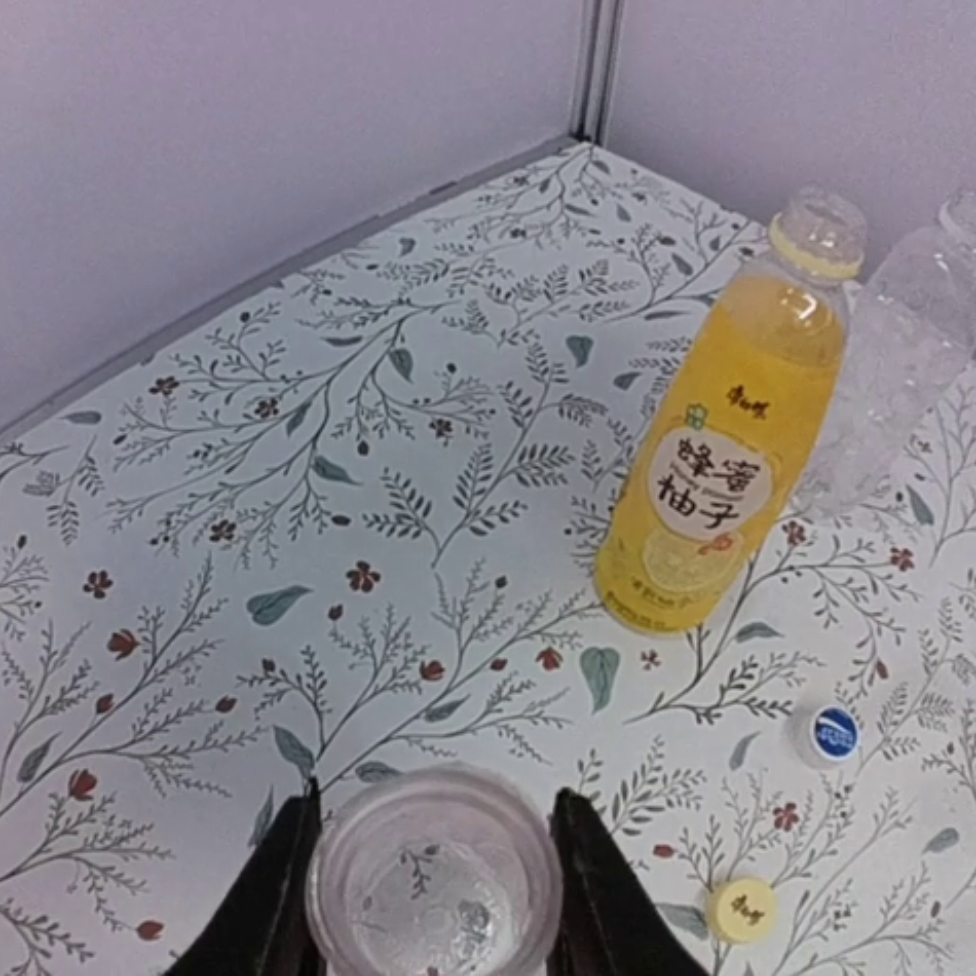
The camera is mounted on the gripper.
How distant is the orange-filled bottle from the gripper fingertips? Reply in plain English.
179 millimeters in a straight line.

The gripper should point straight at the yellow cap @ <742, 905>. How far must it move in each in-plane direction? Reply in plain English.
The offset is 128 millimeters right and 176 millimeters down.

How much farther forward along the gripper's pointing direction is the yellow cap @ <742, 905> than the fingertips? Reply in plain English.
Looks like 73 millimeters.

